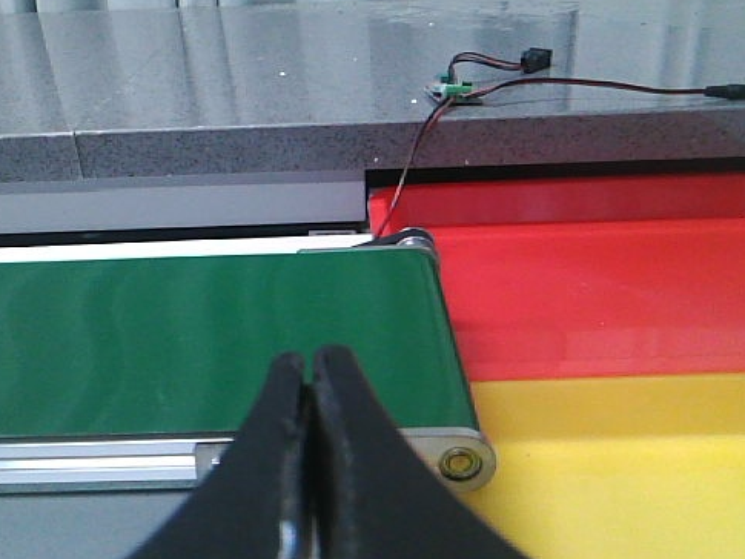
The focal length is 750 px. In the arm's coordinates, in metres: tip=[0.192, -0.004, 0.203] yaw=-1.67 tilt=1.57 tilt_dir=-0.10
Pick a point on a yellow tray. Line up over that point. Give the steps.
Yellow tray: pixel (635, 482)
Where the gripper would land: below the picture
Offset right in the picture ~ 0.132 m
Offset up in the picture ~ 0.184 m
Picture right, in the arm's axes = (cos(yaw), sin(yaw)) = (cos(-1.67), sin(-1.67)) = (-0.099, -0.995)
Picture up, in the arm's axes = (-sin(yaw), cos(yaw)) = (0.995, -0.099)
Move = offset right * picture right + offset up * picture up = 0.132 * (-0.099, -0.995) + 0.184 * (0.995, -0.099) = (0.170, -0.150) m
Goal = tip + move = (0.192, -0.004) + (0.170, -0.150) = (0.362, -0.154) m
Length of the move = sqrt(0.170**2 + (-0.150)**2) = 0.227 m
Lined up before the move (within 0.02 m)? 0.227 >= 0.02, so no
